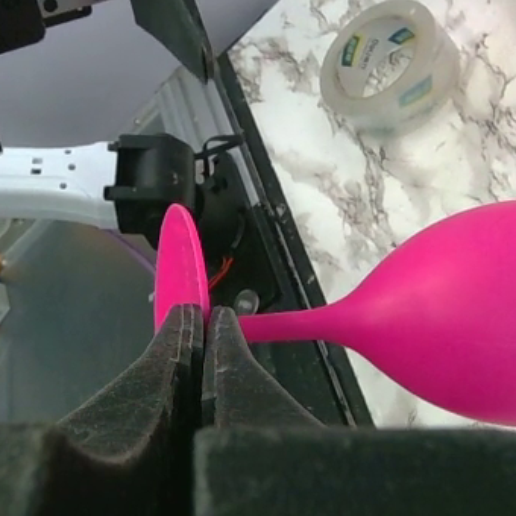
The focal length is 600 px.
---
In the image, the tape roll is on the right.
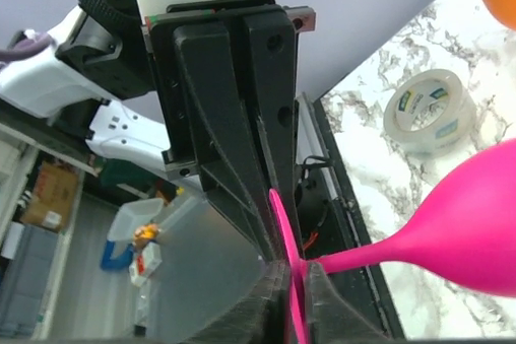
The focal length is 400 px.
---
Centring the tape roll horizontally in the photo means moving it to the left.
